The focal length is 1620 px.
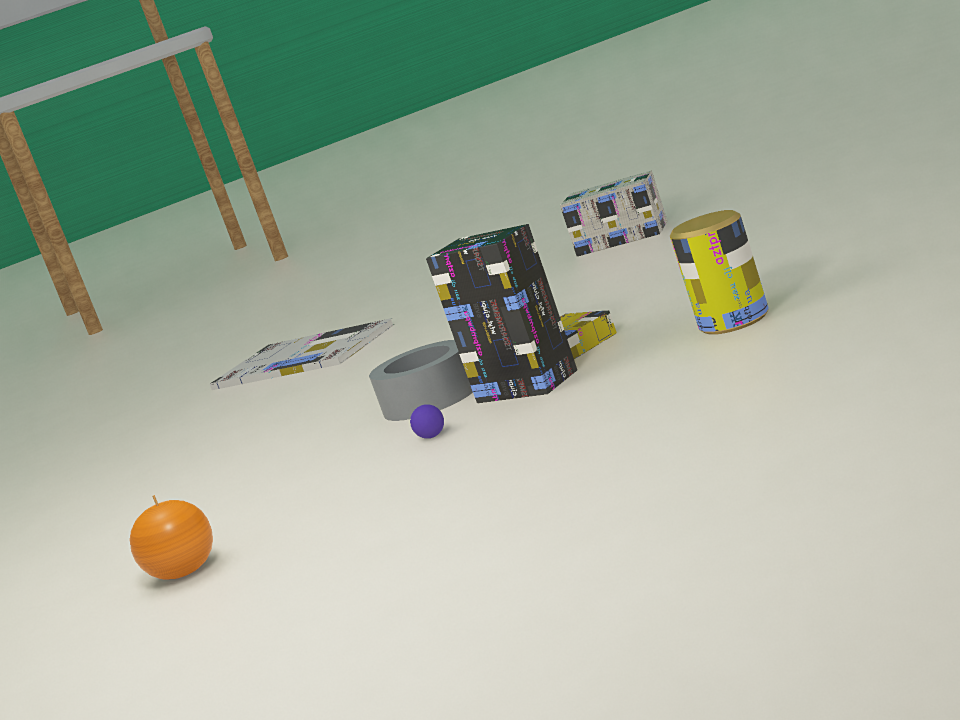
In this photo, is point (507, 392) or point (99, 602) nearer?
point (99, 602)

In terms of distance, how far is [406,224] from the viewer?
3022 mm

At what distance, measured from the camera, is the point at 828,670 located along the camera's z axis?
91.8cm

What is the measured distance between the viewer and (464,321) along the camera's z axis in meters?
1.657

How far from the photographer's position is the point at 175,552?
143.4 centimetres

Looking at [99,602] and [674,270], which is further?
[674,270]

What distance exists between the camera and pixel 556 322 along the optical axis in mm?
1663

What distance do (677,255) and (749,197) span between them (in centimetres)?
62.5

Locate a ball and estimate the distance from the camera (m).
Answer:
(427,421), 1.607 m

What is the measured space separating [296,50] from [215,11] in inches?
10.89

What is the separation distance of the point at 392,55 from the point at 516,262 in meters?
3.677

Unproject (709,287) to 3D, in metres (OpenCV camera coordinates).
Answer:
(0.229, -0.072, 1.617)

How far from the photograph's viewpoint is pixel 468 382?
5.688 feet

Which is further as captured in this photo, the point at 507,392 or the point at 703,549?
the point at 507,392

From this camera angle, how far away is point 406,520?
4.627ft

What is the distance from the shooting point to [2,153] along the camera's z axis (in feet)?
10.792

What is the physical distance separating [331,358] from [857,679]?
1.268 meters

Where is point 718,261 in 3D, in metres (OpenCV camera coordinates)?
(0.237, -0.098, 1.607)
